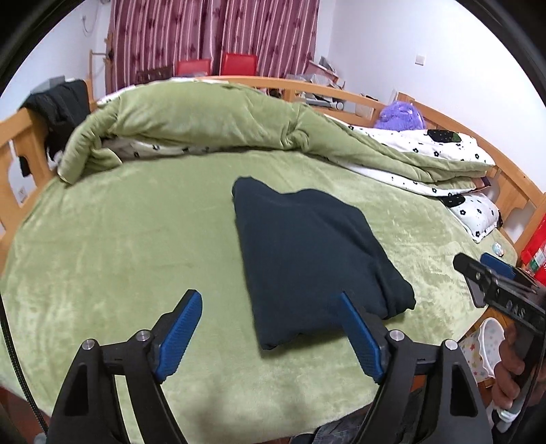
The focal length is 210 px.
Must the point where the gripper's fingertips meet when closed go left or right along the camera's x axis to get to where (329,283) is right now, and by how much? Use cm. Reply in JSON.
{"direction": "right", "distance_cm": 8.3}

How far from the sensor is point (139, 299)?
0.934 ft

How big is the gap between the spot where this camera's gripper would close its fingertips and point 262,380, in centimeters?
18.2

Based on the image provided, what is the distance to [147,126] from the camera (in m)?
0.521

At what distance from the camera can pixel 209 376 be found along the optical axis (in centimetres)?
22.5

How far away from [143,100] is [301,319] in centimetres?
75.7

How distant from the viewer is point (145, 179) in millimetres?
533

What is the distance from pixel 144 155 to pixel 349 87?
6.769 ft

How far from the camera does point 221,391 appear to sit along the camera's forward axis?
0.213 m

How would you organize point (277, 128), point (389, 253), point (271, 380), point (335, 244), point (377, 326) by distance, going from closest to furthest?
point (377, 326) < point (271, 380) < point (335, 244) < point (389, 253) < point (277, 128)

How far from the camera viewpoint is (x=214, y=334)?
27.0 cm

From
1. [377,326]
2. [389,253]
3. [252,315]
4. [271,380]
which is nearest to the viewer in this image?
[377,326]

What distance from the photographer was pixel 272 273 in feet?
0.943

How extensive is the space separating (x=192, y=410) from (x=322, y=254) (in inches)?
11.59

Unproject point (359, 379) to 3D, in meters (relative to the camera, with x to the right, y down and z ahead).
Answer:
(0.133, 0.209, 0.237)

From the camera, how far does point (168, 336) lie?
0.077 meters

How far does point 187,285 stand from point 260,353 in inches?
6.29

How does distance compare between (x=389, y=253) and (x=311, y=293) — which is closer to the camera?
(x=311, y=293)

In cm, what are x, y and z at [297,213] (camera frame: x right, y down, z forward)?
(4.8, -4.2, 36.6)

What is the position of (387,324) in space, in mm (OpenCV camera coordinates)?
(201, 148, 299)

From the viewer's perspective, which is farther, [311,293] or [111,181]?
[111,181]

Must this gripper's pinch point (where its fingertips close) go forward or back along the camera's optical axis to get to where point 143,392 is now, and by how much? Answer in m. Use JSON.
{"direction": "back", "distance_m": 0.083}

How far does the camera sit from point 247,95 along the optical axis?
2.157ft

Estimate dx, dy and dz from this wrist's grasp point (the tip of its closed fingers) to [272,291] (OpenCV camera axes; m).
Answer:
(0.003, 0.036, 0.141)

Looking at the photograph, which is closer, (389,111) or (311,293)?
(311,293)

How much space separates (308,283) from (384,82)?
6.107ft

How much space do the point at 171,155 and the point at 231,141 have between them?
220mm
